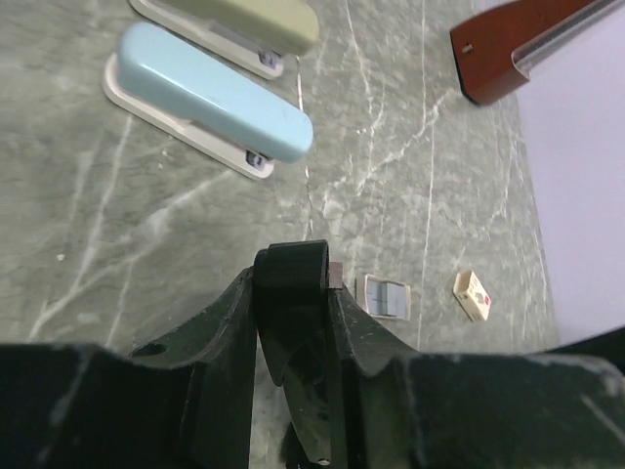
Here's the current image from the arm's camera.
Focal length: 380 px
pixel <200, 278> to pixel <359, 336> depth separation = 123 mm
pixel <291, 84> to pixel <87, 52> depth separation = 101 mm
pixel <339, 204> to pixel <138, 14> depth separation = 94 mm
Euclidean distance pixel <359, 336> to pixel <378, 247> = 249 mm
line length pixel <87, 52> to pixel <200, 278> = 127 mm
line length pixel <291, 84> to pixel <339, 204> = 98 mm
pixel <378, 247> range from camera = 331 mm
